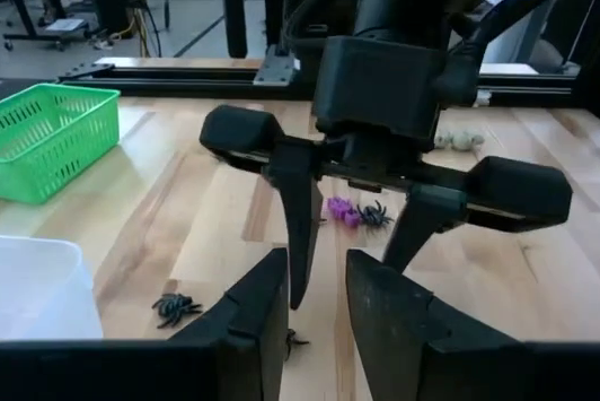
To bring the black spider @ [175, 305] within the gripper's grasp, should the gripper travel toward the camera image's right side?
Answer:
No.
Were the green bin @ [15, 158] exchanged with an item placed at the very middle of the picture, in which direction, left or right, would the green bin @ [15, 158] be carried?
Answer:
Right.
